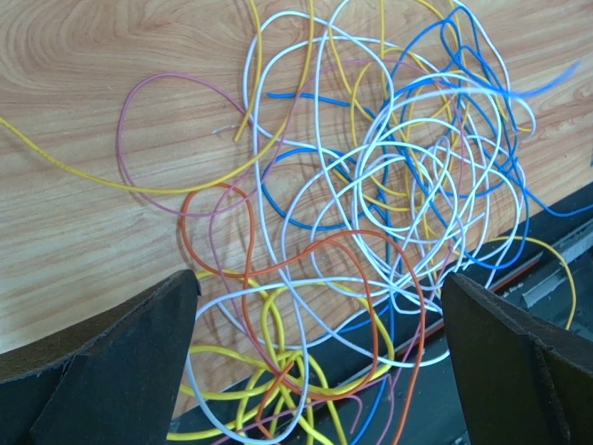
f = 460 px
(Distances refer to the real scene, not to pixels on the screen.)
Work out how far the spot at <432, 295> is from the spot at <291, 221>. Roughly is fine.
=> I'd say 106 millimetres.
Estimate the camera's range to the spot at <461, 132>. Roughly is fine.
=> Maybe 286 millimetres.
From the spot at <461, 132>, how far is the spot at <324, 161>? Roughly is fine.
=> Estimated: 96 millimetres.
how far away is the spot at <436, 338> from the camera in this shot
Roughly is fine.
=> Looks like 284 millimetres.
